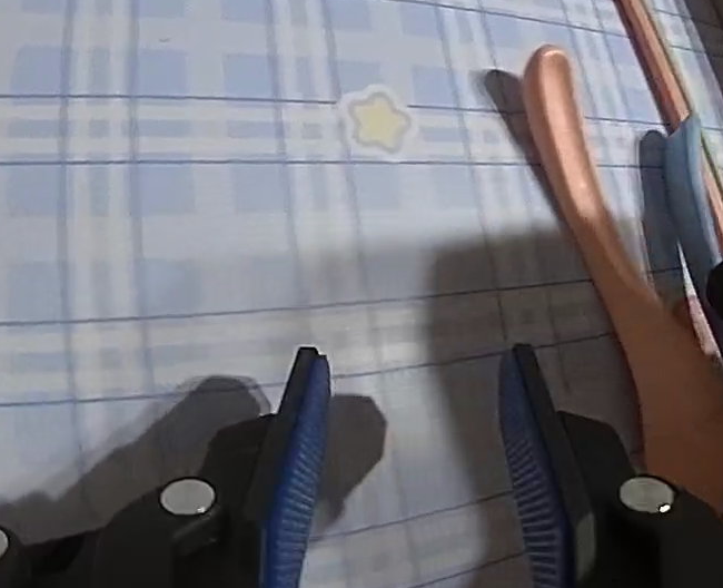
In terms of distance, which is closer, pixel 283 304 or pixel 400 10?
pixel 283 304

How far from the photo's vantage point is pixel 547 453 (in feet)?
0.30

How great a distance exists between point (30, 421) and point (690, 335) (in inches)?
6.69

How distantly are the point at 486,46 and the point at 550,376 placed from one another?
0.10 metres

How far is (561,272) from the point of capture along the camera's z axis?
18.2cm

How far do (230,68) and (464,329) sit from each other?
8.5cm

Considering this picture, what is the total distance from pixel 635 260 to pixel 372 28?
103mm

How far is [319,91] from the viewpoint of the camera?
166 mm

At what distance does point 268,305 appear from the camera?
14.9cm

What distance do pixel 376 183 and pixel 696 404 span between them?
0.11 meters

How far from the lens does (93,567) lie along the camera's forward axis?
0.07 metres

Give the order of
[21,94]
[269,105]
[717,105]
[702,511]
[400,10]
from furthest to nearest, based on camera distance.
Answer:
[717,105] > [400,10] > [269,105] > [21,94] > [702,511]

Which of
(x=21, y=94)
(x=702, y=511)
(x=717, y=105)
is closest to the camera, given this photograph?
(x=702, y=511)

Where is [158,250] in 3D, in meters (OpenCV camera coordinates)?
(-0.043, -0.009, 0.142)

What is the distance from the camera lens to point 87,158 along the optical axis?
0.457ft

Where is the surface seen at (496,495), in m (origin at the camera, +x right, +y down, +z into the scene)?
(0.032, 0.049, 0.159)

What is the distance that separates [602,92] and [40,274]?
0.17m

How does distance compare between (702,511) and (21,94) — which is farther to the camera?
(21,94)

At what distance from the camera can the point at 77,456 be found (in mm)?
127

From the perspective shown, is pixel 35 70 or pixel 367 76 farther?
pixel 367 76

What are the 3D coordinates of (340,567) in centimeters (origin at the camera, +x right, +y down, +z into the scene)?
(-0.5, 6.0, 14.1)

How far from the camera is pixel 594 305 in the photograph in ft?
0.60

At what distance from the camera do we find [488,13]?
7.66 inches
